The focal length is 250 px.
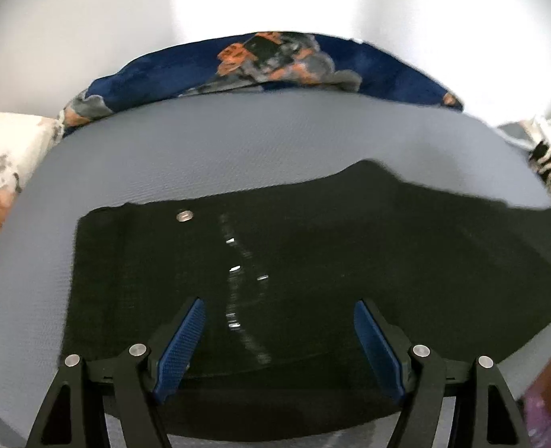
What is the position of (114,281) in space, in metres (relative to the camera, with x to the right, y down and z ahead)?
(-0.126, 0.044, 0.159)

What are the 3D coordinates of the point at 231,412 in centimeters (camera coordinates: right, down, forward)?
(-3.1, 13.3, 13.4)

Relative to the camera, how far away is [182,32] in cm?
39.0

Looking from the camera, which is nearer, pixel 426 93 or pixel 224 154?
pixel 224 154

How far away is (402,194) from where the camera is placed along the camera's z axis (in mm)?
255

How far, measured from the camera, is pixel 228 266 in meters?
0.182

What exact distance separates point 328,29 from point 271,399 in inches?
25.35

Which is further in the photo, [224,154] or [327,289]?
[224,154]

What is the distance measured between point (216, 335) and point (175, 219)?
10.3 centimetres

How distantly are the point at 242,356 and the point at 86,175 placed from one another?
1.142ft

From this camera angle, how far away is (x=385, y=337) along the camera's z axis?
0.080 m

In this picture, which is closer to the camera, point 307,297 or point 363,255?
point 307,297

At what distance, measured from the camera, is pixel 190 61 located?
37.9cm

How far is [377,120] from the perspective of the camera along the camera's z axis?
15.40 inches

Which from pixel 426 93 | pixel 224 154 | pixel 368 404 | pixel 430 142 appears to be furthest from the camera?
pixel 426 93

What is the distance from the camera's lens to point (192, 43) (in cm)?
37.2

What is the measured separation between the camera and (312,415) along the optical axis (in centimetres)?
12.4

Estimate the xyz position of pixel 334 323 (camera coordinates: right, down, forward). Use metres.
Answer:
(0.043, 0.073, 0.167)

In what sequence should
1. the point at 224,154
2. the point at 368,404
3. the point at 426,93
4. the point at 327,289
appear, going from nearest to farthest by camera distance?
the point at 368,404 → the point at 327,289 → the point at 224,154 → the point at 426,93

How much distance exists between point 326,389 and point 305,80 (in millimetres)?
501

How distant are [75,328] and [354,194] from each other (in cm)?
28.3

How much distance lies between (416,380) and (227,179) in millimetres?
263

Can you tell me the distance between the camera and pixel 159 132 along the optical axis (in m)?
0.350
